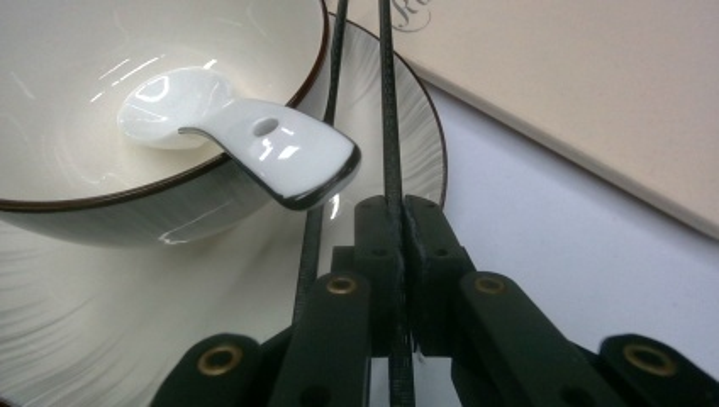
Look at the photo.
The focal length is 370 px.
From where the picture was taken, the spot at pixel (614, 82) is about 19.8 centimeters away.
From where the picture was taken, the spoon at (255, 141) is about 7.2 centimeters away.
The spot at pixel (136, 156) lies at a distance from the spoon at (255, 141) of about 9.0 centimeters.
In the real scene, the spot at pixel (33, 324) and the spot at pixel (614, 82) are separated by 27.9 centimeters, point to point.
